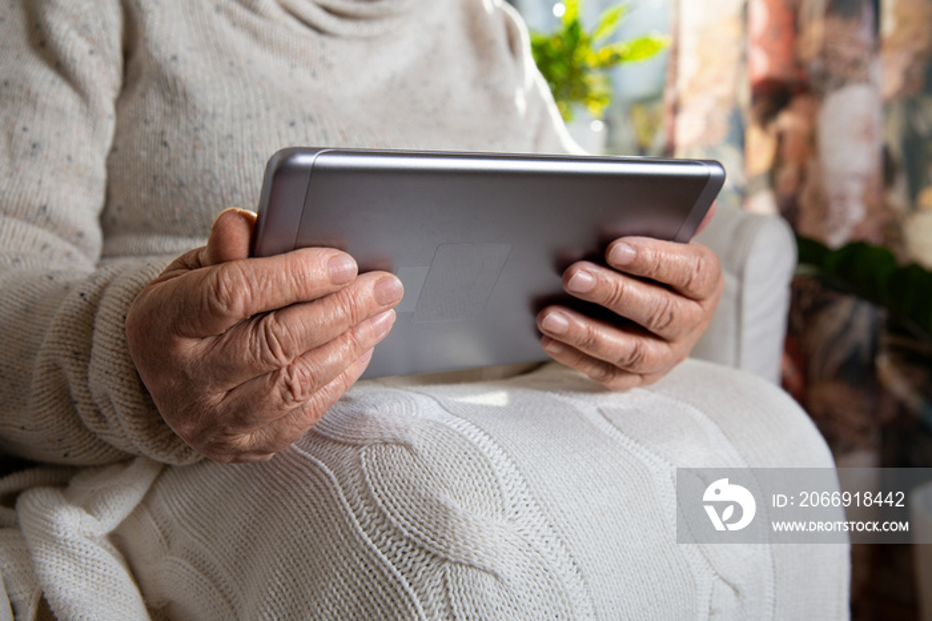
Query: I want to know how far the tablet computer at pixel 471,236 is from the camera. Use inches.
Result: 18 in.
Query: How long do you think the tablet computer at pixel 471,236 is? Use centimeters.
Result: I'd guess 24 cm.
